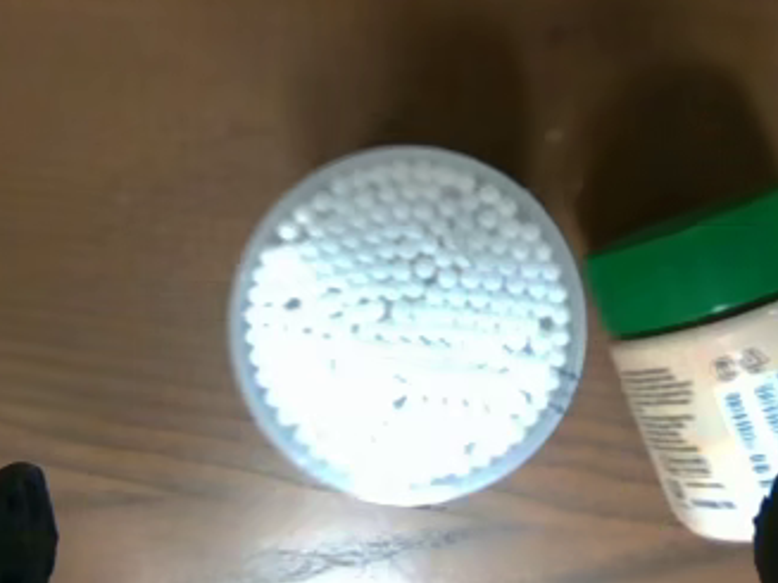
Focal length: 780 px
The width of the round white-lidded container at (405,303) is eighty-one millimetres.
The distance from the camera to the green-lidded plastic jar at (760,398) is one hundred eighty-five millimetres.
